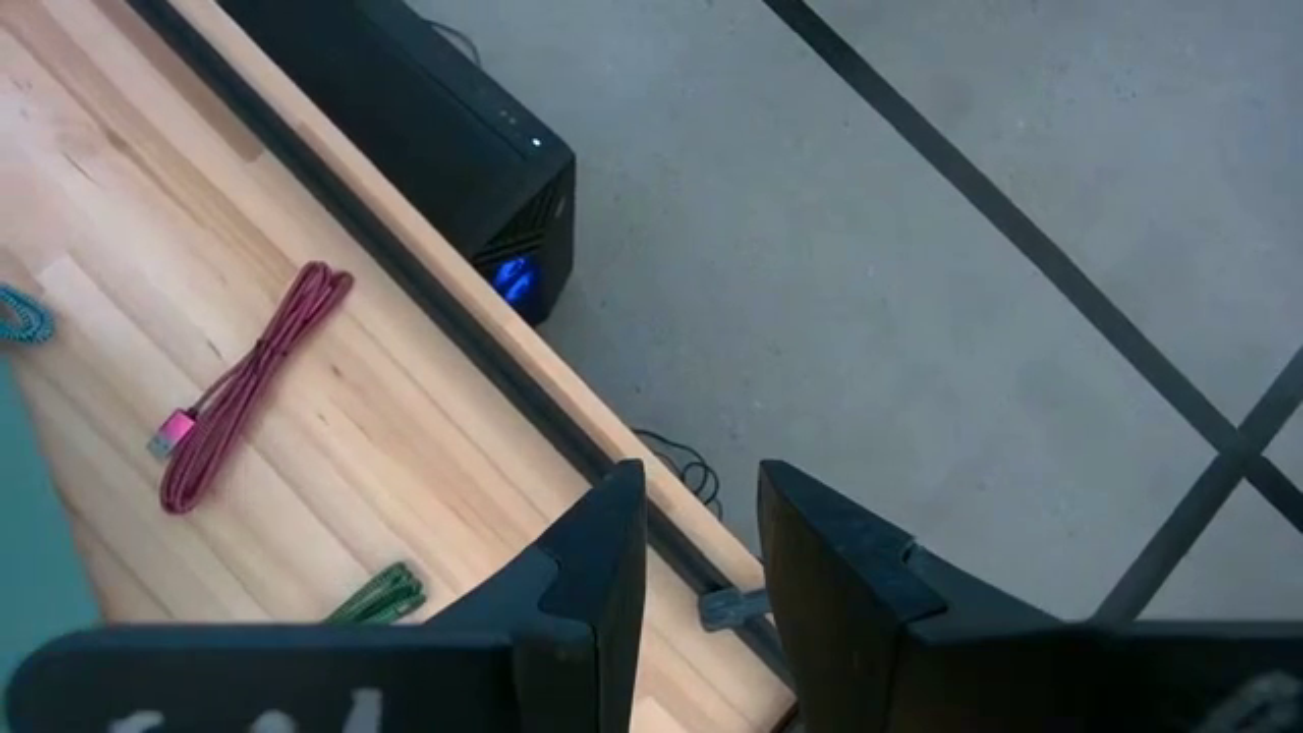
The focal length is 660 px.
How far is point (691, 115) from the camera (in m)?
1.395
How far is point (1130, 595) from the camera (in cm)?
131.6
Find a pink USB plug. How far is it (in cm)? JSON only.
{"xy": [178, 424], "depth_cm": 39.4}
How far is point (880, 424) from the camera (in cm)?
132.3
